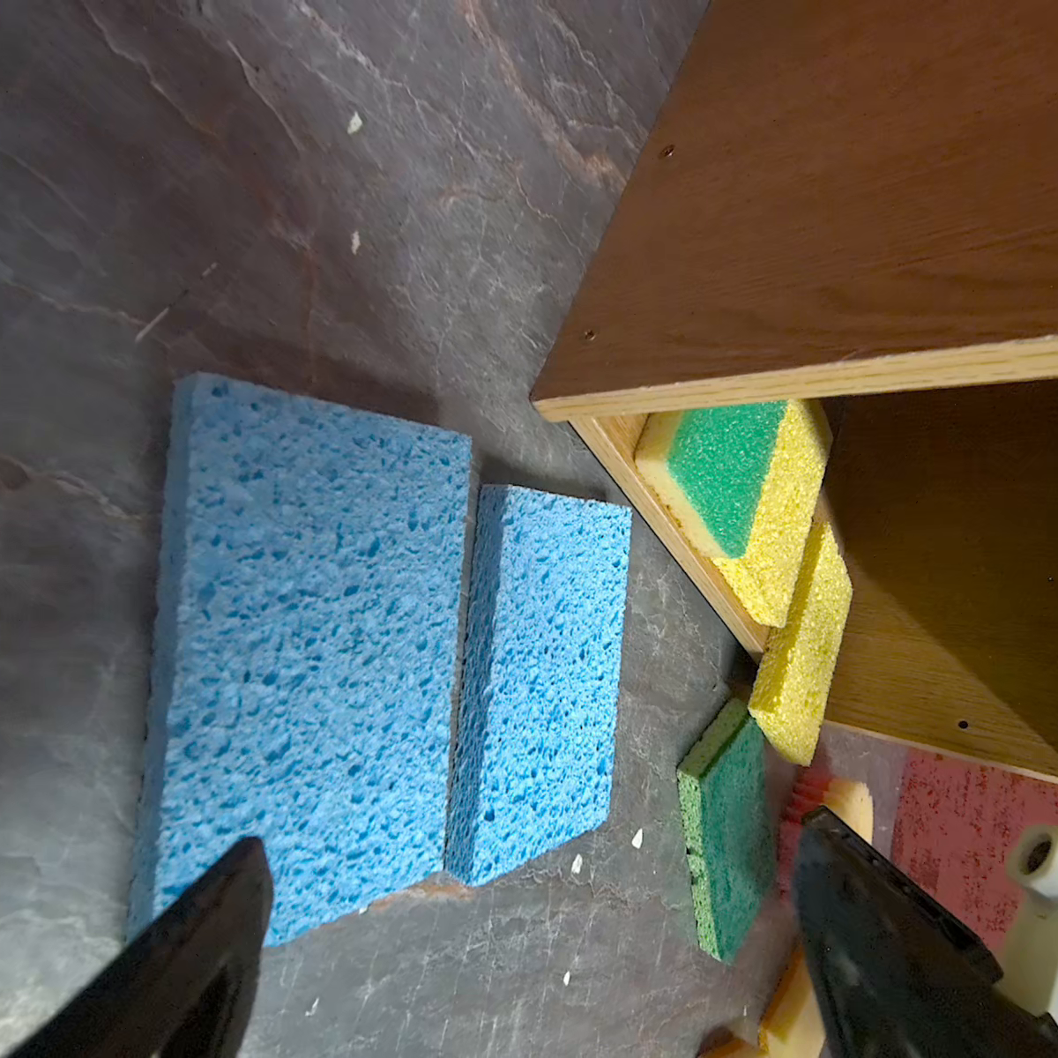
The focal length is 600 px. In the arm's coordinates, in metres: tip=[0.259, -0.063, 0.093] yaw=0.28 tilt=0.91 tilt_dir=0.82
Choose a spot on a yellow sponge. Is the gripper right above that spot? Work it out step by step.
Yellow sponge: at (794, 677)
Going straight down, the gripper lands at: (301, 746)
Offset right in the image ≈ 0.279 m
Offset up in the image ≈ -0.041 m, after correcting for the viewing angle (in raw pixels, the point is above the landing spot)
Image right, in the arm's axes = (cos(yaw), sin(yaw)) = (cos(0.28), sin(0.28)) = (0.961, 0.276)
Image up, in the arm's axes = (-sin(yaw), cos(yaw)) = (-0.276, 0.961)
Move = offset right * image right + offset up * image up = 0.279 * (0.961, 0.276) + (-0.041) * (-0.276, 0.961) = (0.279, 0.038) m
Goal = tip + move = (0.259, -0.063) + (0.279, 0.038) = (0.538, -0.025) m
Length of the move = sqrt(0.279^2 + 0.038^2) = 0.282 m
Lined up (within 0.02 m)? 0.282 >= 0.02, so no
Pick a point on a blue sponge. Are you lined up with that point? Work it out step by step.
Blue sponge: at (312, 497)
Going straight down, the gripper lands at: (301, 746)
Offset right in the image ≈ 0.003 m
Offset up in the image ≈ 0.054 m
Image right, in the arm's axes = (cos(yaw), sin(yaw)) = (cos(0.28), sin(0.28)) = (0.961, 0.276)
Image up, in the arm's axes = (-sin(yaw), cos(yaw)) = (-0.276, 0.961)
Move = offset right * image right + offset up * image up = 0.003 * (0.961, 0.276) + 0.054 * (-0.276, 0.961) = (-0.012, 0.053) m
Goal = tip + move = (0.259, -0.063) + (-0.012, 0.053) = (0.247, -0.010) m
Length of the move = sqrt((-0.012)^2 + 0.053^2) = 0.054 m
Lined up (within 0.02 m)? 0.054 >= 0.02, so no
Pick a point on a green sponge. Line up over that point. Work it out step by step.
Green sponge: at (724, 806)
Going straight down, the gripper lands at: (301, 746)
Offset right in the image ≈ 0.233 m
Offset up in the image ≈ -0.099 m
Image right, in the arm's axes = (cos(yaw), sin(yaw)) = (cos(0.28), sin(0.28)) = (0.961, 0.276)
Image up, in the arm's axes = (-sin(yaw), cos(yaw)) = (-0.276, 0.961)
Move = offset right * image right + offset up * image up = 0.233 * (0.961, 0.276) + (-0.099) * (-0.276, 0.961) = (0.251, -0.031) m
Goal = tip + move = (0.259, -0.063) + (0.251, -0.031) = (0.510, -0.094) m
Length of the move = sqrt(0.251^2 + (-0.031)^2) = 0.253 m
Lined up already (within 0.02 m)? 0.253 >= 0.02, so no
